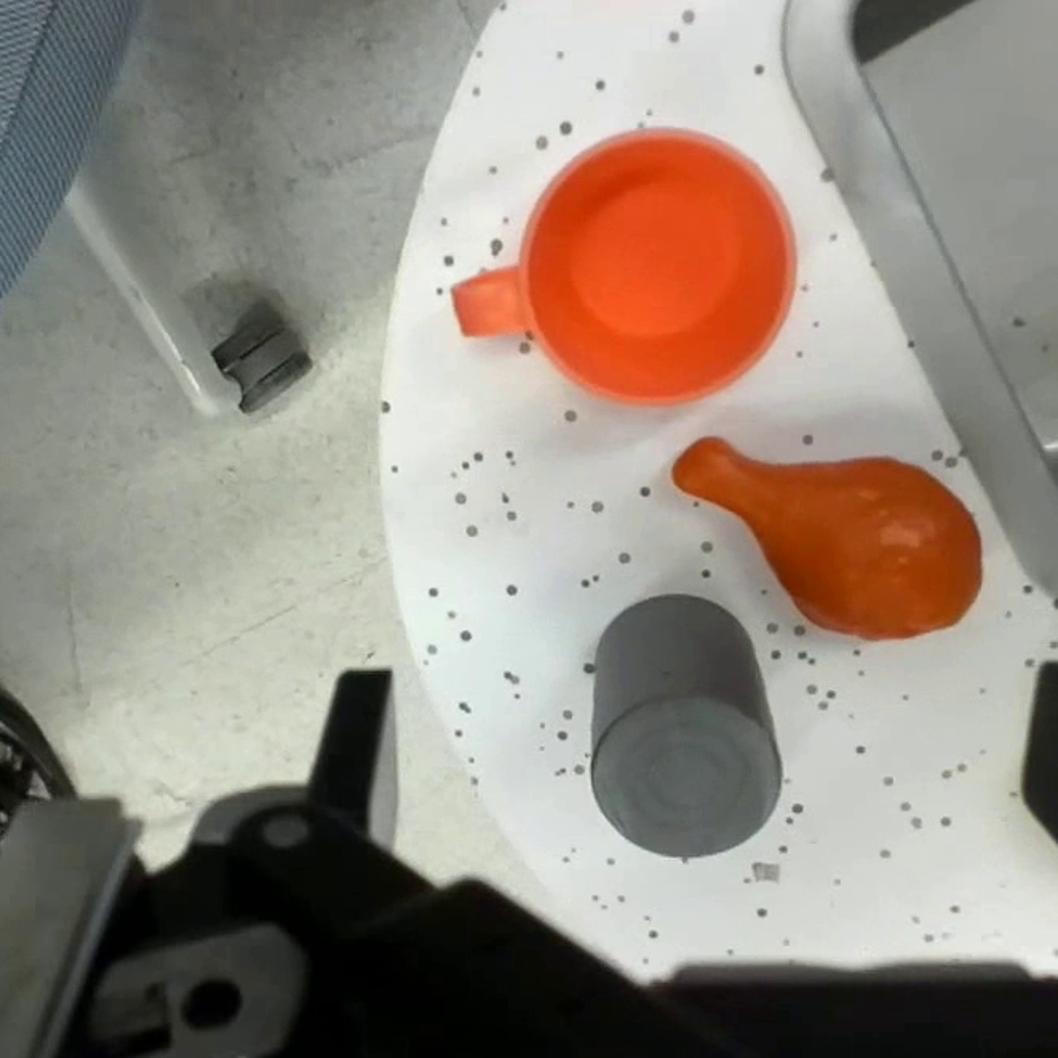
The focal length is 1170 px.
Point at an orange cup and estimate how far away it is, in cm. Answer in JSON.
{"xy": [657, 264], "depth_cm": 28.4}
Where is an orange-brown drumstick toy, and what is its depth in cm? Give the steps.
Position in the image: (857, 536)
Endpoints: (815, 623), (833, 463)
Size in pixels = sqrt((833 - 815)^2 + (623 - 463)^2) = 161 px
Physical size: about 4.0 cm
Depth = focal length * physical size / size in pixels = 1170 * 4.0 / 161 = 29.1 cm
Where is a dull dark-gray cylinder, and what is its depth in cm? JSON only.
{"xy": [686, 726], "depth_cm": 26.3}
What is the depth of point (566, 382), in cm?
30.0
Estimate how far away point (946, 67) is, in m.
0.31
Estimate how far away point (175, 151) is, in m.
0.83
